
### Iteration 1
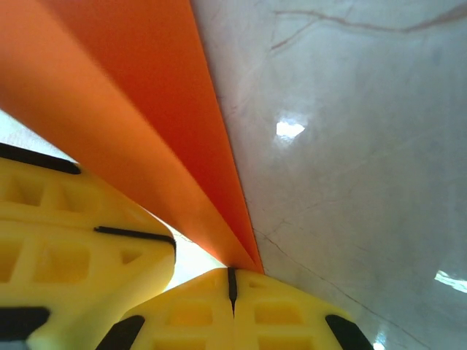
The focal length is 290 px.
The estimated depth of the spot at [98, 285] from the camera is 6 centimetres.

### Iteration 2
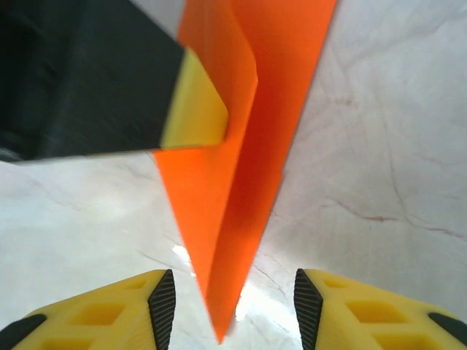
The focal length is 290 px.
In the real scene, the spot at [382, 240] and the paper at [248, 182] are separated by 7 centimetres, point to point.
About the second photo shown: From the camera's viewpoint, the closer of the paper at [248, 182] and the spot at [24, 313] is the paper at [248, 182].
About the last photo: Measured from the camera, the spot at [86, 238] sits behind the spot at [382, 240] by 8 centimetres.
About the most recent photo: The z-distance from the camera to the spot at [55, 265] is 22 centimetres.
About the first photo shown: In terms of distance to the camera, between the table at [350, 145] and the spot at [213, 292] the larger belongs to the spot at [213, 292].
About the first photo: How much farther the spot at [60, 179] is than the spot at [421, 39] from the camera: 4 centimetres.
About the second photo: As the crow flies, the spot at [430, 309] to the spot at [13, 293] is 30 centimetres.
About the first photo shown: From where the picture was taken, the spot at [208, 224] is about 7 centimetres away.
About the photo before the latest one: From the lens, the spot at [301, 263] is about 7 centimetres away.
